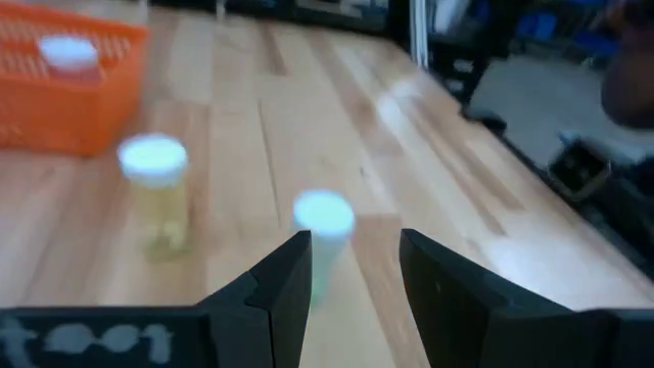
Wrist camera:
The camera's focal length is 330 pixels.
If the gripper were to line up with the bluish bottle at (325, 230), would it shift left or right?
From what I can see, left.
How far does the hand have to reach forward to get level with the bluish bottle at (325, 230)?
23 mm ahead.
